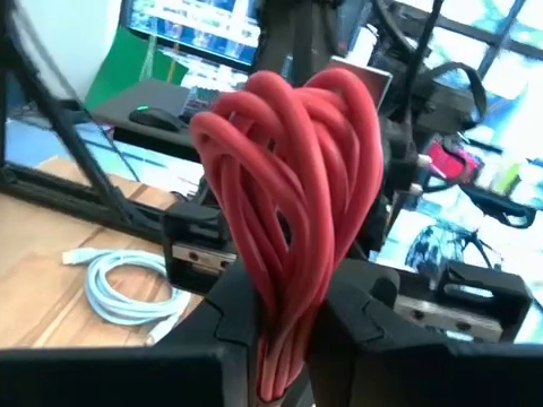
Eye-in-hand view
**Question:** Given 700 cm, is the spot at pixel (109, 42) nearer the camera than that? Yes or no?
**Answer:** yes

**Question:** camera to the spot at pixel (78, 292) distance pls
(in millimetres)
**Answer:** The spot at pixel (78, 292) appears at a camera distance of 421 mm.

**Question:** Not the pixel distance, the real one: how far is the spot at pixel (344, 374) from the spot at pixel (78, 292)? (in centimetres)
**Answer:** The vector from the spot at pixel (344, 374) to the spot at pixel (78, 292) has a length of 43.8 cm.

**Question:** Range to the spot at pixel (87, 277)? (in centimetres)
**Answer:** The spot at pixel (87, 277) sits 42.6 cm from the camera.

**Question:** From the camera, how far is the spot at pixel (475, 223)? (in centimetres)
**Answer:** In camera coordinates, the spot at pixel (475, 223) has a depth of 345.0 cm.

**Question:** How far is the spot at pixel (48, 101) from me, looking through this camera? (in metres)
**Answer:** The distance between the lens and the spot at pixel (48, 101) is 0.479 m.

